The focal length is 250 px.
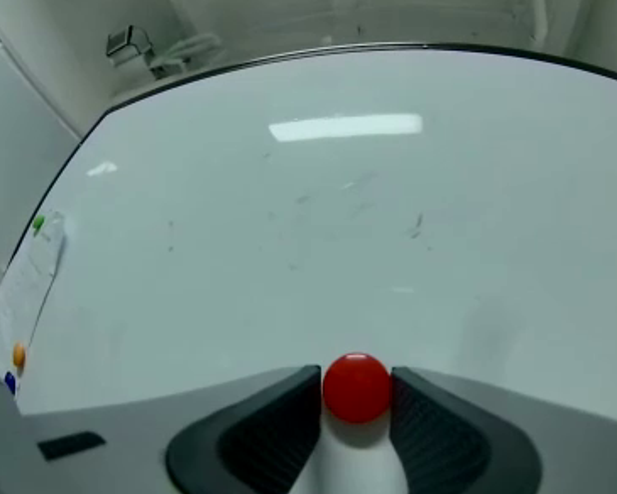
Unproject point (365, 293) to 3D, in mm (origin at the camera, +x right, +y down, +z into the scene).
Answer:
(28, 23, 123)

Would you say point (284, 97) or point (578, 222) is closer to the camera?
point (578, 222)

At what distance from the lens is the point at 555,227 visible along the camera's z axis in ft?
0.338

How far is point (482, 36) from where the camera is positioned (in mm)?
1342

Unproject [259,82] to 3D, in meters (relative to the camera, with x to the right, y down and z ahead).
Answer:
(-0.062, -0.191, 0.270)

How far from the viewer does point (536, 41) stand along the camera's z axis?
84.4 centimetres

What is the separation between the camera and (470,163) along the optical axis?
0.138 m

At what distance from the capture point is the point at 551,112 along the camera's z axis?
0.136m

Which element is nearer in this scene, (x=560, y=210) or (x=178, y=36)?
(x=560, y=210)

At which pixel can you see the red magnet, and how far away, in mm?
[357,388], 105 mm

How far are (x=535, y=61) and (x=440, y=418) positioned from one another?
0.335m

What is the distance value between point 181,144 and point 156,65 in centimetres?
252.5

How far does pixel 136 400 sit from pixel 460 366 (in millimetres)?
186

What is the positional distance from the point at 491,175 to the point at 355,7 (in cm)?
230.7

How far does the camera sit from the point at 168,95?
1.163ft

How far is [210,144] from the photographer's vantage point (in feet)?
0.759

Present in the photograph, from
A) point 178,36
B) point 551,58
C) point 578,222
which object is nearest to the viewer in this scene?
point 578,222

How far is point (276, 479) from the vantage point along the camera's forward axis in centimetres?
7.2
